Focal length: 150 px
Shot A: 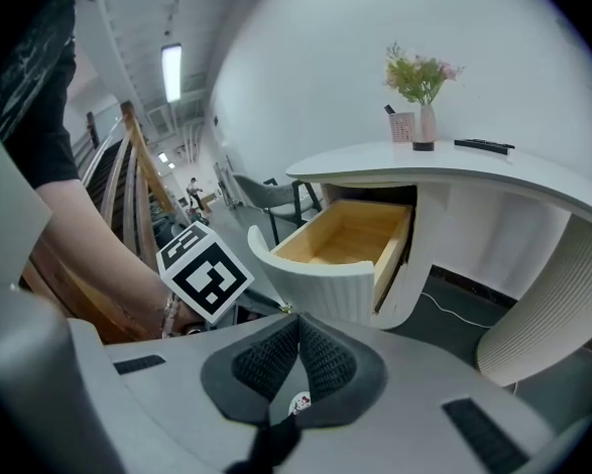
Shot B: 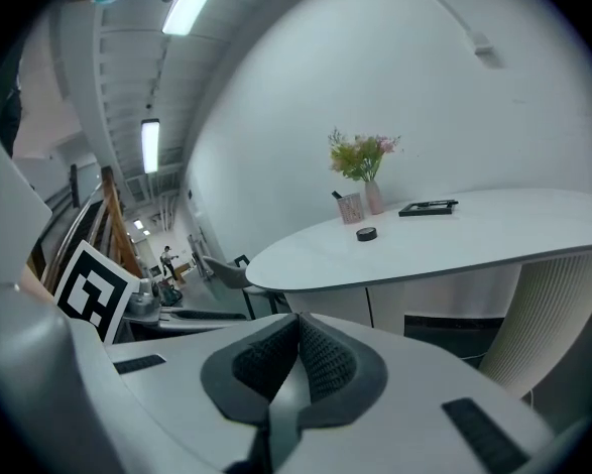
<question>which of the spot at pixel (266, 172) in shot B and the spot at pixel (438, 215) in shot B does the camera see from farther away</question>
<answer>the spot at pixel (266, 172) in shot B</answer>
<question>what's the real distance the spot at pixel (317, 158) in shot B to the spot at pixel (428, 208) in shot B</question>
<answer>about 0.65 metres</answer>
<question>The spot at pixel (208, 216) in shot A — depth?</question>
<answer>about 3.94 metres</answer>
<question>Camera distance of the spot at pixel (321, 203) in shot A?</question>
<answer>about 1.21 metres</answer>
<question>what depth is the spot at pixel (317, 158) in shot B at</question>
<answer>about 0.82 metres</answer>
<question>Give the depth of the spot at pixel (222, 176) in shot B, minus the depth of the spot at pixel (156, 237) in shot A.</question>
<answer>0.36 metres</answer>
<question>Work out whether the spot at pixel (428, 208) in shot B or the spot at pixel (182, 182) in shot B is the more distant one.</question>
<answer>the spot at pixel (182, 182) in shot B</answer>
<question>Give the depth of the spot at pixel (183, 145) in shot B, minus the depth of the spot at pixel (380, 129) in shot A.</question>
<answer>1.63 metres</answer>
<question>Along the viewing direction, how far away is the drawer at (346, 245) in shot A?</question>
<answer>about 0.44 metres</answer>
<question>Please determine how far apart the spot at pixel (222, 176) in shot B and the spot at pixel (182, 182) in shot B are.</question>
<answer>about 2.23 metres</answer>
